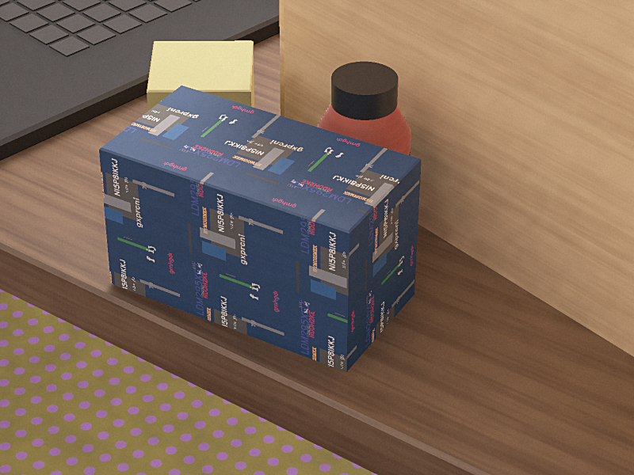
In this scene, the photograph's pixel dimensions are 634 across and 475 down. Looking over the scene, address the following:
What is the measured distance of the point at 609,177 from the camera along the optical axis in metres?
0.672

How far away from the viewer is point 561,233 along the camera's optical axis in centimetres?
70.9

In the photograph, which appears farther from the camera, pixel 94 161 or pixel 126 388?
pixel 126 388

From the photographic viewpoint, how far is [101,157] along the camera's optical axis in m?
0.703

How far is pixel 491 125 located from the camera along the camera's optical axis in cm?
71.6

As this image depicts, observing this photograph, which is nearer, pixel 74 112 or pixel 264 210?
pixel 264 210

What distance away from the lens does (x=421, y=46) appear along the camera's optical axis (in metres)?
0.732

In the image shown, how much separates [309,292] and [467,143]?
0.111 m

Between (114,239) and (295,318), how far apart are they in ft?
0.312

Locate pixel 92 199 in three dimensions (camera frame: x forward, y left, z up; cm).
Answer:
(80.2, 11.2, 1.9)

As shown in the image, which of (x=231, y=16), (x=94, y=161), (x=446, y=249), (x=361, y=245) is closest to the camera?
(x=361, y=245)

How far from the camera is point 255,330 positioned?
71.0cm

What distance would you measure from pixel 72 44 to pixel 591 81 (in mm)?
353

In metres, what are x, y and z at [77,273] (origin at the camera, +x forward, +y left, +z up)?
(0.752, 0.112, -0.017)

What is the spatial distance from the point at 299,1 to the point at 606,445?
10.66 inches

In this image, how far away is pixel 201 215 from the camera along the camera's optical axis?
2.263ft

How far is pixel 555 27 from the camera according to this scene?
2.172ft
